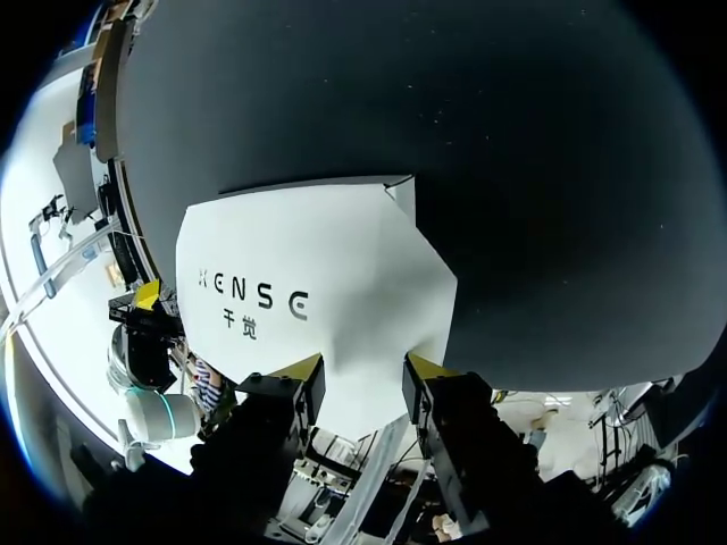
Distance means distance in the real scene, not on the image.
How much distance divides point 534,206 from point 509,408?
174.7 cm

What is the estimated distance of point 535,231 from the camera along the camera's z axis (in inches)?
4.38

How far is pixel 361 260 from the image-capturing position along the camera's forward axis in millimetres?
114

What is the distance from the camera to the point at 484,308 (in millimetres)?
149

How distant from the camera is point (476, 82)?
0.09 meters

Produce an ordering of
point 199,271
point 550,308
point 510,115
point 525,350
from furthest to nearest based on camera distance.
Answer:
point 199,271, point 525,350, point 550,308, point 510,115

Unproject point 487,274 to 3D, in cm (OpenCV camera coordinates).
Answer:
(7.6, 0.1, 13.7)

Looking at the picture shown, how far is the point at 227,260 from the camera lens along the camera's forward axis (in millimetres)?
158

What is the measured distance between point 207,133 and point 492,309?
301mm

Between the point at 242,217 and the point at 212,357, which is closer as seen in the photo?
the point at 242,217

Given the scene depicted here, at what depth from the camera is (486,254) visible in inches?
5.20

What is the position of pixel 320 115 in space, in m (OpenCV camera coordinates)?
(-0.030, -0.103, 0.130)

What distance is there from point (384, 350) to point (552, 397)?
169.5 cm

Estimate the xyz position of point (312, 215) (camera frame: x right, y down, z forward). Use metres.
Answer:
(-0.028, -0.030, 0.120)

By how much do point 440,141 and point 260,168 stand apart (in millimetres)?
140

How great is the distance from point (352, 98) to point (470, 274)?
0.435 ft

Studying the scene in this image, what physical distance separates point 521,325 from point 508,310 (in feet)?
0.06

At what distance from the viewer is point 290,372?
89 mm

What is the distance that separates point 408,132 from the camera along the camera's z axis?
0.12m

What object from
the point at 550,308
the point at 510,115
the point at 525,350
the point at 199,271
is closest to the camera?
the point at 510,115

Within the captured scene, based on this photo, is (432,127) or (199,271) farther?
(199,271)

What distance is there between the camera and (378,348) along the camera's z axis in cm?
12.0

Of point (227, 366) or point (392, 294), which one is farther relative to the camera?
point (227, 366)
